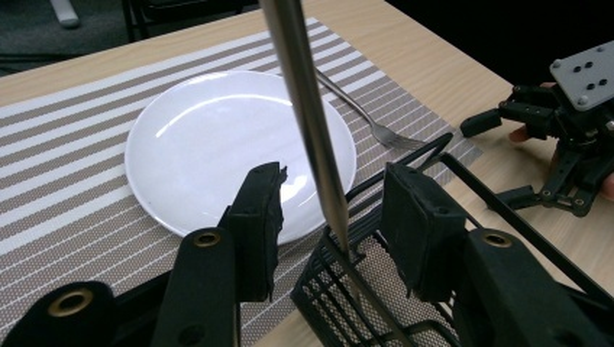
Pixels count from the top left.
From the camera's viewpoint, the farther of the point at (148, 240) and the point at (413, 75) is the point at (413, 75).
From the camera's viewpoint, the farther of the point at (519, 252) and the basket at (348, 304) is the basket at (348, 304).
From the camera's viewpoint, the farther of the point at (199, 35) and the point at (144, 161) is the point at (199, 35).
